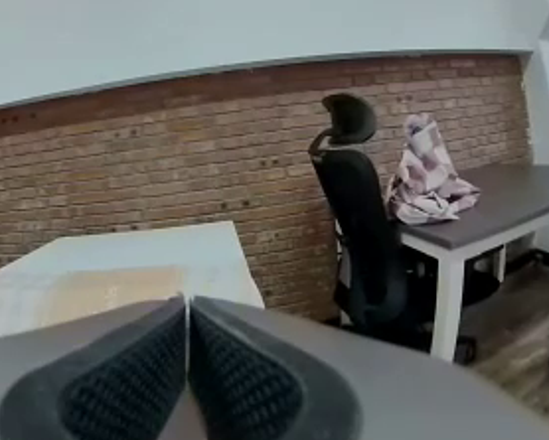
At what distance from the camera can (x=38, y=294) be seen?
651mm

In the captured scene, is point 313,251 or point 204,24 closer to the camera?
point 204,24

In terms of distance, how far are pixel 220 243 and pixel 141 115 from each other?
814 mm

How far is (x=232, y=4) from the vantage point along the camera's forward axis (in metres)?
1.20

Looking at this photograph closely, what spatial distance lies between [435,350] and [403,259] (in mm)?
326

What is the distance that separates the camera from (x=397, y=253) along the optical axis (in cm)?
109.8

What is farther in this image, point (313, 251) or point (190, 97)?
point (313, 251)

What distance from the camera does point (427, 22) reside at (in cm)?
147.3

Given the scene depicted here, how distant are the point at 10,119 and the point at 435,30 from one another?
2510 mm

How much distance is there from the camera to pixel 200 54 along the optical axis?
47.78 inches

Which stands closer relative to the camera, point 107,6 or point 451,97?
point 107,6

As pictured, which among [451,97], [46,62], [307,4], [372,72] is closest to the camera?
[46,62]

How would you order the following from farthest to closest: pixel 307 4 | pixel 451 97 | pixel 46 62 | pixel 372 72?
pixel 451 97 > pixel 372 72 > pixel 307 4 > pixel 46 62

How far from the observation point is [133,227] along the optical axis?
143.8 cm

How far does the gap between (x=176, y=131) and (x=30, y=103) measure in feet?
2.84

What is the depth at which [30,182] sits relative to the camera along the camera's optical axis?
124.9 centimetres

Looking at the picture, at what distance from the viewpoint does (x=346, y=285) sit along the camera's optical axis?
132.4 cm

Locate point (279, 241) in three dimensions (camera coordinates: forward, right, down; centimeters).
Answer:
(164.1, 2.8, 11.7)

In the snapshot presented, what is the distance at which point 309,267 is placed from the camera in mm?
1722

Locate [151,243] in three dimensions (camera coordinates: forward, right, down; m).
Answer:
(1.111, -0.477, 0.107)

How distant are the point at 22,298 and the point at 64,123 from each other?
1038mm

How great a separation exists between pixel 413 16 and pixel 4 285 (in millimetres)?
2251

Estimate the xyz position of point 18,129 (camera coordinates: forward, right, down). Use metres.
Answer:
(1.167, -1.380, -0.453)
